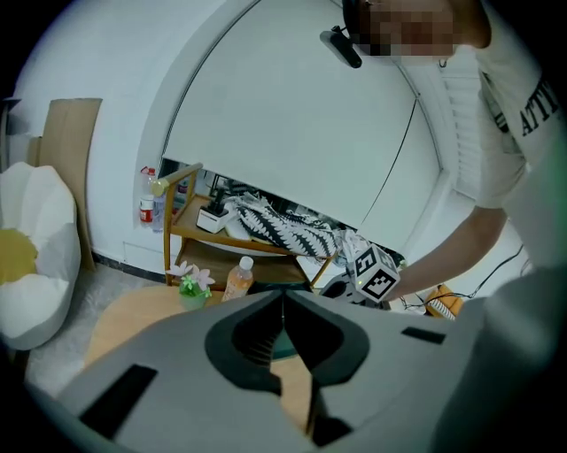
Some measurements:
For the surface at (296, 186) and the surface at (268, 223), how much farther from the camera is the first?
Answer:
Approximately 0.491 metres
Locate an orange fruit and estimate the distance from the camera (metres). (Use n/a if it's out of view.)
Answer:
n/a
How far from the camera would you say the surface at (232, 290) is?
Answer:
Approximately 0.322 metres
